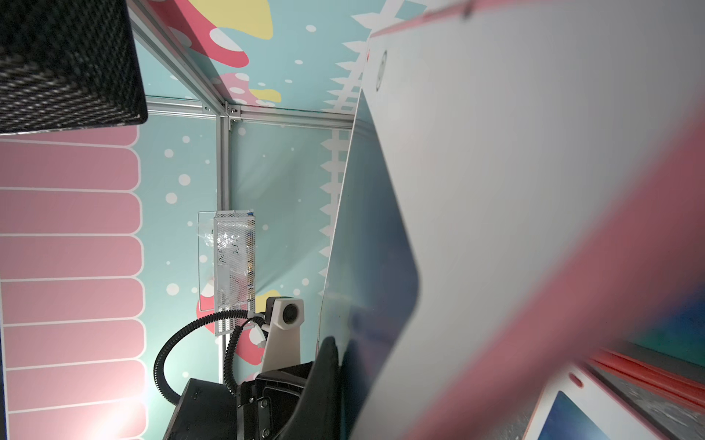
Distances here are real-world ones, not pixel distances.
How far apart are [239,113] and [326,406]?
0.71 m

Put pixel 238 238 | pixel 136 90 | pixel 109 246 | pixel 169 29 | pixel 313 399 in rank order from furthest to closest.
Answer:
pixel 109 246, pixel 238 238, pixel 169 29, pixel 136 90, pixel 313 399

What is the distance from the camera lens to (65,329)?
63.0 centimetres

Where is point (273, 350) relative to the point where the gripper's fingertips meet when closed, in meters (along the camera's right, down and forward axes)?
(-0.081, 0.090, 0.176)

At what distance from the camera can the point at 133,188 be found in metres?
0.64

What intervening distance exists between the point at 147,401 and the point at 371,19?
99.5cm

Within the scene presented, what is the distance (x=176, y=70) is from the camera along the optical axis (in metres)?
0.40

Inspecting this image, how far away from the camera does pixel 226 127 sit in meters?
0.65

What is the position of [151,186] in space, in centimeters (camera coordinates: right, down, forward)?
(-51.1, -6.8, 64.4)

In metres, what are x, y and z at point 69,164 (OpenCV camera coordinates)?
(-0.684, -0.112, 0.605)

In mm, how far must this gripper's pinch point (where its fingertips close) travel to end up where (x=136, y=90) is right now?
188

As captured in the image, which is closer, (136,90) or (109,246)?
(136,90)

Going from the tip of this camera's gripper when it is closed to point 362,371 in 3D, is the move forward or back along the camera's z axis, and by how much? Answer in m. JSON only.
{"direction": "back", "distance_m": 0.024}

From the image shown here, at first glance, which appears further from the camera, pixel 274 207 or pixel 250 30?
pixel 274 207

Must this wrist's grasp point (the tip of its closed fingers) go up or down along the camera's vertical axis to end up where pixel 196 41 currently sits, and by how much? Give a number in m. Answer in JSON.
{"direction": "up", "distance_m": 0.304}

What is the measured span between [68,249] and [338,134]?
0.75 metres

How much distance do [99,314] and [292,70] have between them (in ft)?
2.49

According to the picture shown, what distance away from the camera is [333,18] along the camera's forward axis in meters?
0.33

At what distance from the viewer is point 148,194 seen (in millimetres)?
644

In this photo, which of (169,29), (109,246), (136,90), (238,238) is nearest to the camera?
(136,90)

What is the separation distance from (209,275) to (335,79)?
56.2 centimetres

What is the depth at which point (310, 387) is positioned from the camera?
0.224 feet

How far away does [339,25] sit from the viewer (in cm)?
34.0

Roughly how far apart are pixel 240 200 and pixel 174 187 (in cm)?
16.6

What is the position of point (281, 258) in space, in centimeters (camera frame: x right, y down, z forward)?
(-19.2, 12.1, 72.1)

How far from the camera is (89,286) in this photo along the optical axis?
63.3 centimetres

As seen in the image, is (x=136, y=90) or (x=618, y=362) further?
(x=618, y=362)
